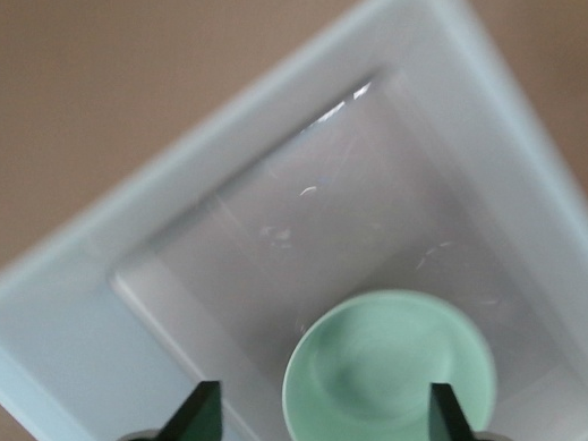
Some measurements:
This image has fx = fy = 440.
the bowl @ <389, 386> left/right of gripper:
Right
end effector to the bowl @ <389, 386> axial:
12.6 cm
